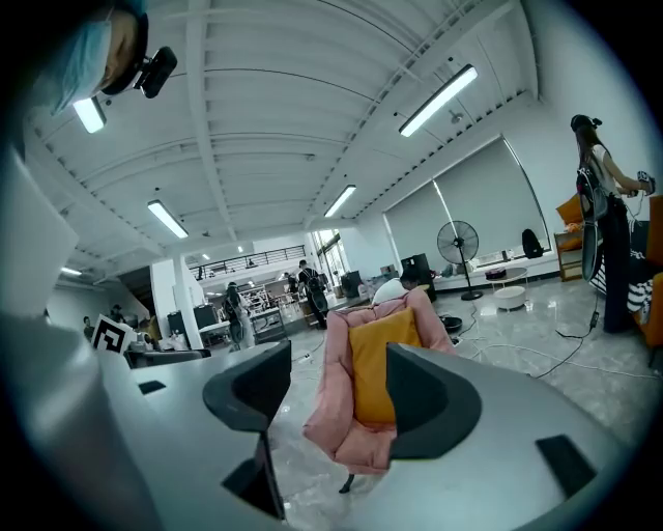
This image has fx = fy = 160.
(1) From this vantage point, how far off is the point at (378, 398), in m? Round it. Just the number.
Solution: 0.54
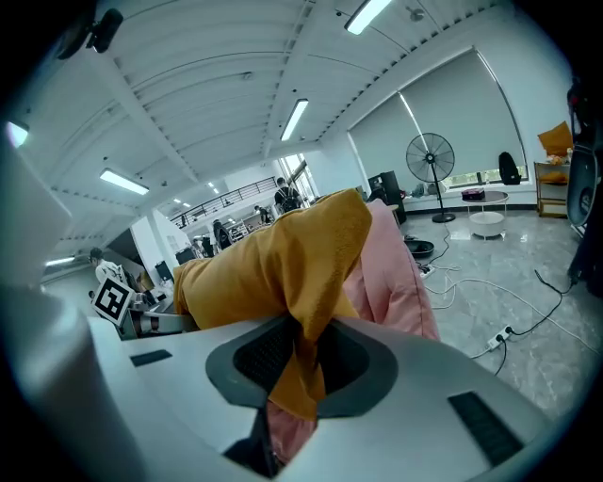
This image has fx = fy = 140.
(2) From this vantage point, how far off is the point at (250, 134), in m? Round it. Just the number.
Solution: 2.52
